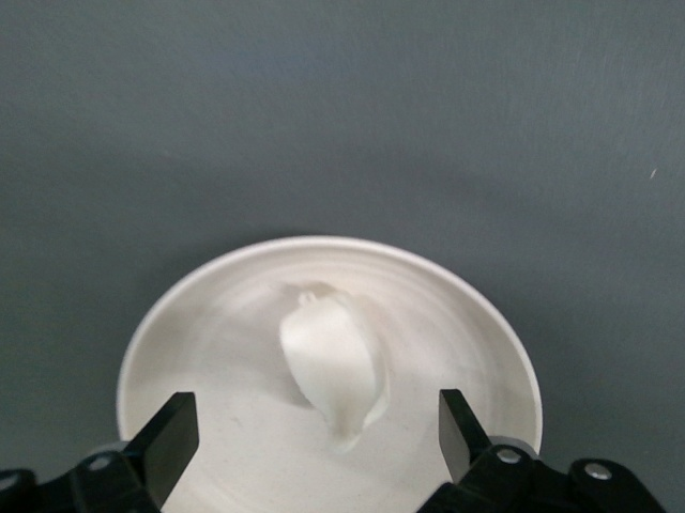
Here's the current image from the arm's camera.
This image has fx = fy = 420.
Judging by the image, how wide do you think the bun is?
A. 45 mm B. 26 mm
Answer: A
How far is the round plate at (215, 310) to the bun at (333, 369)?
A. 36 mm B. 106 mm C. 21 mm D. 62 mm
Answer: D
